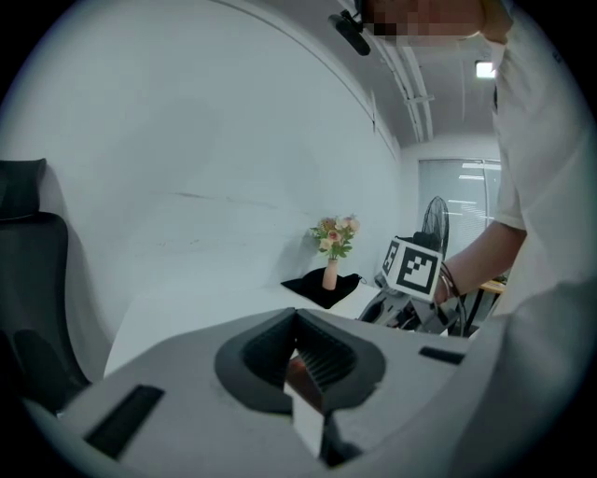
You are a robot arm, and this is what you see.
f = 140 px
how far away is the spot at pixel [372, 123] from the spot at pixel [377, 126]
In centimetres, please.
13.9 centimetres
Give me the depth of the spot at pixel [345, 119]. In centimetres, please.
75.6 centimetres
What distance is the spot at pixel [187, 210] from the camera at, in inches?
12.9 inches
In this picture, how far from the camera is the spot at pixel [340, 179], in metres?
0.769 metres
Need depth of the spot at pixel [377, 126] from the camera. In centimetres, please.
114.3 centimetres
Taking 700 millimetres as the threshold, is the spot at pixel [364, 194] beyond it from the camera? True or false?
true
